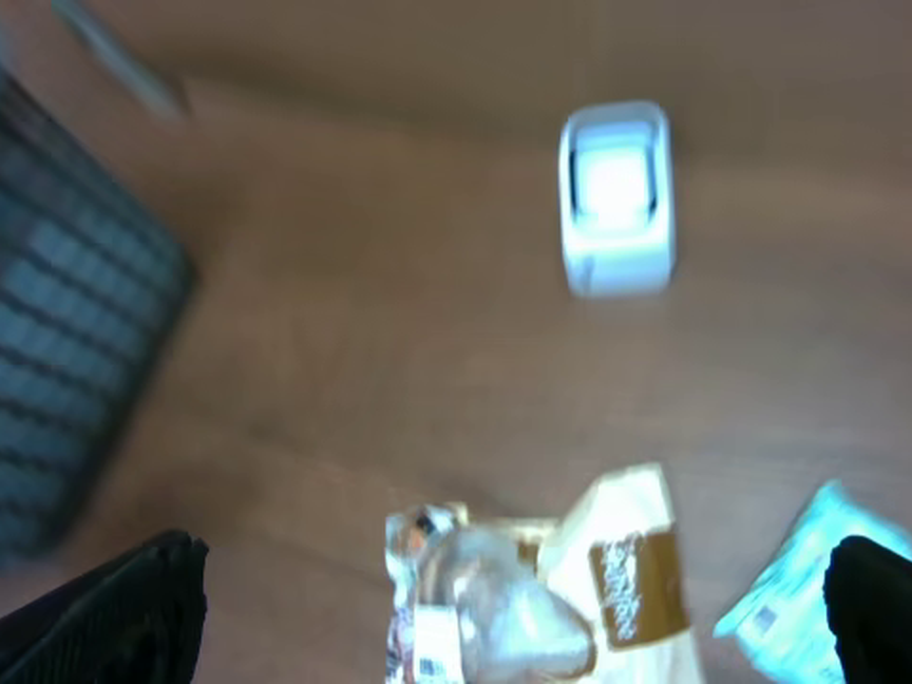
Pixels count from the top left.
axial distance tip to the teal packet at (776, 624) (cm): 21.8
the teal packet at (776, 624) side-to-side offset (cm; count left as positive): -15.9
